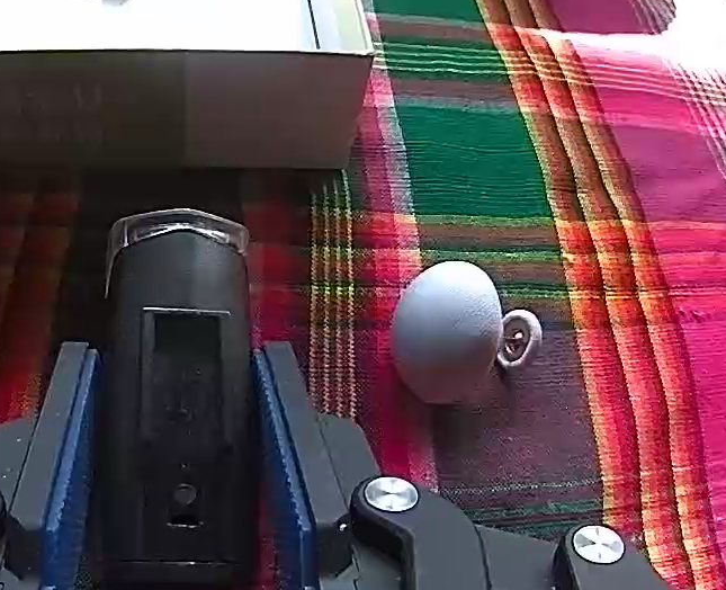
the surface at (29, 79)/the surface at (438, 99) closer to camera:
surface at (29, 79)
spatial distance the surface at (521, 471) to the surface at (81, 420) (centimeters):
8.4
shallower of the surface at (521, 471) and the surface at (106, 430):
surface at (106, 430)
